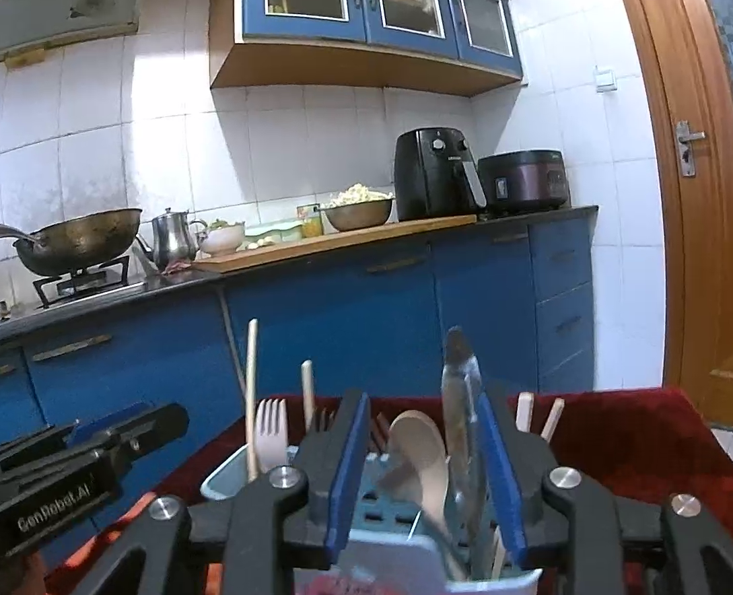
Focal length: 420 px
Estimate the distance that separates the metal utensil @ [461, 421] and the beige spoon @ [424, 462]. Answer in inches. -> 1.2
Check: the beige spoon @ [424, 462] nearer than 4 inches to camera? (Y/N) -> N
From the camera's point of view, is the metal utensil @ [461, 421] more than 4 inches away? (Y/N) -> Y
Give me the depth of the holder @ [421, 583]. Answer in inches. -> 6.4
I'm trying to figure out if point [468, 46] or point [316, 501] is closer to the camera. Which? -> point [316, 501]
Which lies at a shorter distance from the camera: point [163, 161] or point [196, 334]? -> point [196, 334]
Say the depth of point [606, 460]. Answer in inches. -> 12.0
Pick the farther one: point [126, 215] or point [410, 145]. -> point [410, 145]
